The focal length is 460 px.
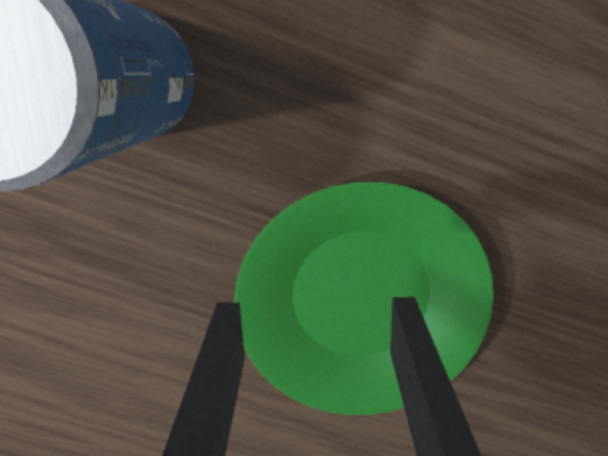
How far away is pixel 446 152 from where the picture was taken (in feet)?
0.82

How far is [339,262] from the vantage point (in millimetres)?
269

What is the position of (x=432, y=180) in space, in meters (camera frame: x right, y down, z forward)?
(0.073, -0.027, 0.256)

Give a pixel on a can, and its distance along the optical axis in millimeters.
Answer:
[9, 66], 123 millimeters

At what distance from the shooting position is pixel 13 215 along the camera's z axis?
0.870 ft

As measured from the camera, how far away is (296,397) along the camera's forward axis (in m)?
0.28

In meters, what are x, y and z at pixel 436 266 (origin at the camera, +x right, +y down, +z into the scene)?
(0.078, 0.023, 0.265)

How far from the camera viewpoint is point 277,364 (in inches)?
10.93

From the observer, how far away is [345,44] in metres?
0.23

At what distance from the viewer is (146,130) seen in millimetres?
189

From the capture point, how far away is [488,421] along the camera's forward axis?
0.31 m

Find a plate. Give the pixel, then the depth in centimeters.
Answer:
(348,286), 27.3 centimeters
